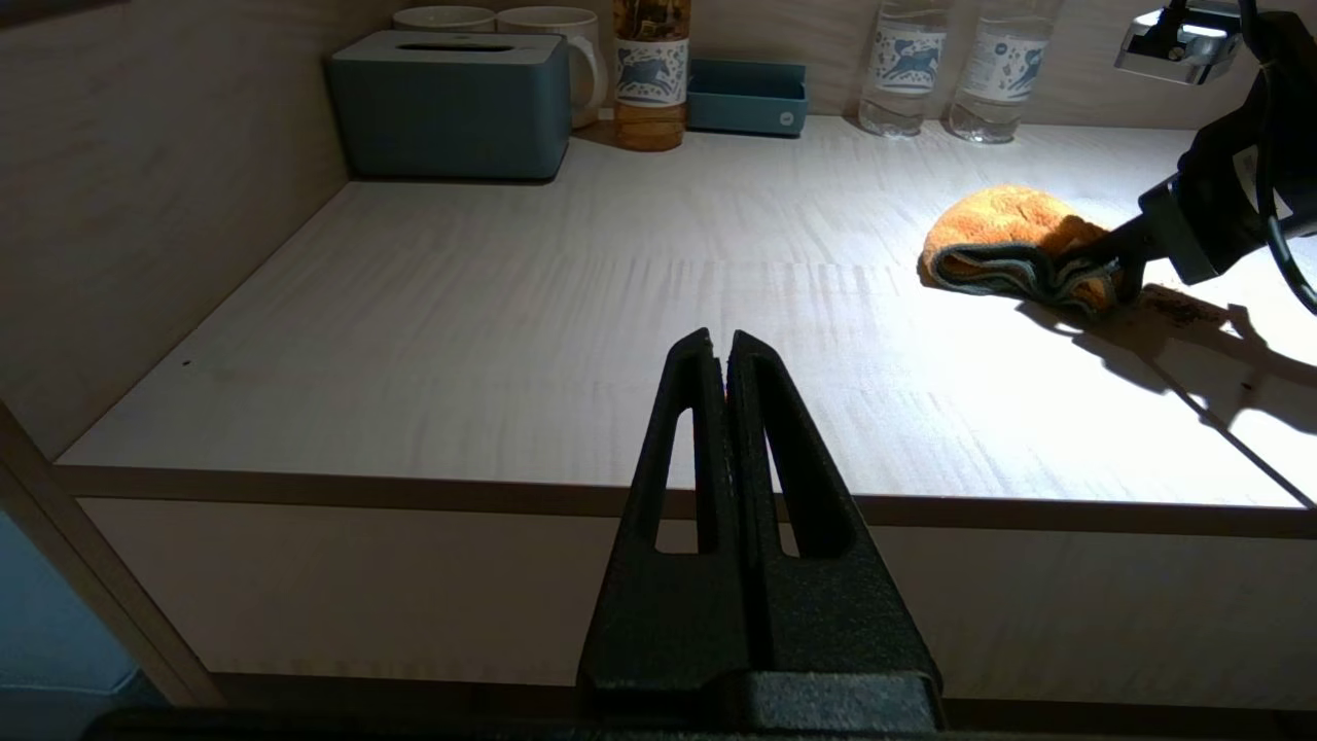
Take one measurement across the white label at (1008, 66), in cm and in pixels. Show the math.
Real span: about 6.0 cm
Endpoints: (973, 55), (1036, 76)
Span in the image = sqrt((1036 - 973)^2 + (76 - 55)^2) = 66 px
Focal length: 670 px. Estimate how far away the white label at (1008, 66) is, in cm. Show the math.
Depth = focal length * real span / span in the image = 670 * 6.0 / 66 = 60.9 cm
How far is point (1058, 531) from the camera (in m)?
0.285
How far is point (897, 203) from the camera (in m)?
0.514
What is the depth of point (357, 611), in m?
0.334
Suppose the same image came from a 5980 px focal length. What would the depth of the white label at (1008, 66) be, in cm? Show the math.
Depth = focal length * real span / span in the image = 5980 * 6.0 / 66 = 543.6 cm
